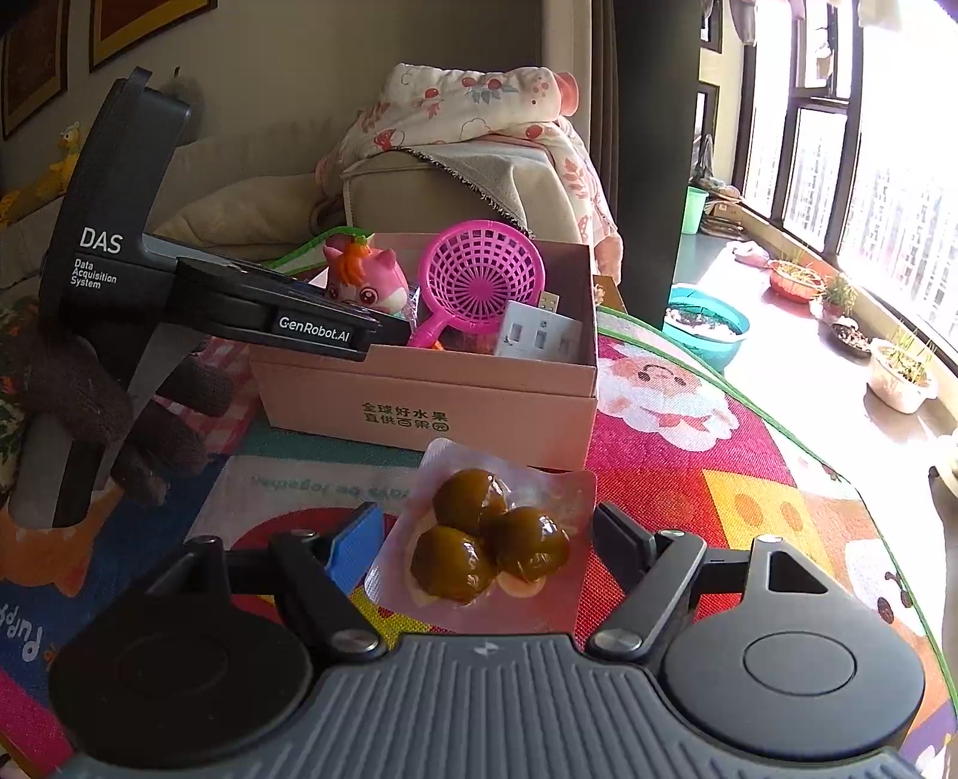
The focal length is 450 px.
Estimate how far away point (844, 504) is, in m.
0.25
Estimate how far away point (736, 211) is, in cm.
268.5
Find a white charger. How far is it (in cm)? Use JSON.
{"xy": [530, 334], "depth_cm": 25.1}
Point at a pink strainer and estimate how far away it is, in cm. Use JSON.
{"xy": [480, 266], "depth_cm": 29.8}
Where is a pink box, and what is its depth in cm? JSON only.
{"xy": [530, 412], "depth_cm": 22.0}
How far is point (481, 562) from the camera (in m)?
0.13
